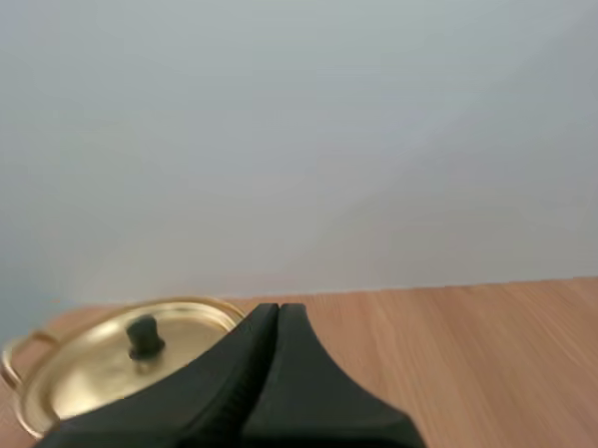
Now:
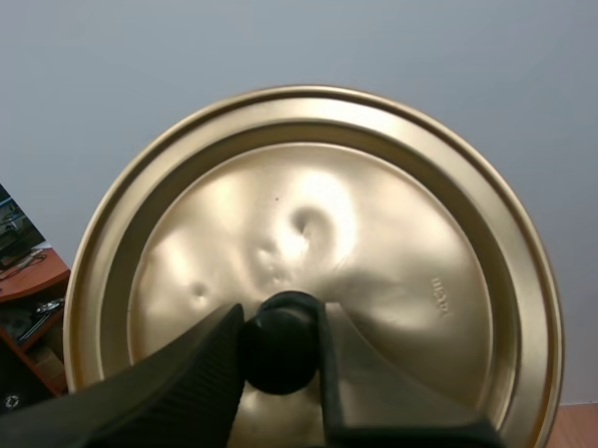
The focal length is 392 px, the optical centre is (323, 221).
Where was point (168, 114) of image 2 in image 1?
out of view
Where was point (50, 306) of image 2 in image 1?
out of view
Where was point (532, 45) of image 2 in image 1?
out of view
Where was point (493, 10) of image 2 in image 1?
out of view
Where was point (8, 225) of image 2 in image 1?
out of view
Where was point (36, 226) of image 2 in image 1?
out of view
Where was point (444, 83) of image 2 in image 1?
out of view
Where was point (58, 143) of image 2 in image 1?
out of view
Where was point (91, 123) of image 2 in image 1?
out of view
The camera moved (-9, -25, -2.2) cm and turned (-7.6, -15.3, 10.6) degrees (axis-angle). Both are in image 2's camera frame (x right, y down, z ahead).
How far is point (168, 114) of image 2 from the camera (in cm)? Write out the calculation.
In image 1: out of view, so can't triangulate
Estimated depth ≈ 37.0 cm
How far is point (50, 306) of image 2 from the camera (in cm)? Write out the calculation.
In image 1: out of view, so can't triangulate
Estimated depth ≈ 209.7 cm
